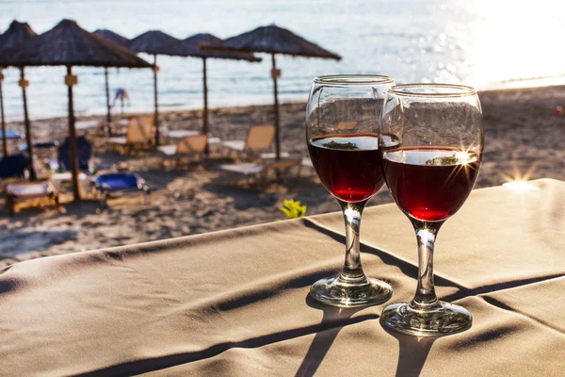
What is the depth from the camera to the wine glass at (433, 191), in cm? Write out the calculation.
Edges: (430, 83), (430, 336)
Physical size across the line of sight ≈ 37.4 cm
Size in the image = 336 − 83 = 253 px
Focal length ≈ 680 px
Distance = focal length × physical size / size in the image = 680 × 37.4 / 253 = 100.5 cm
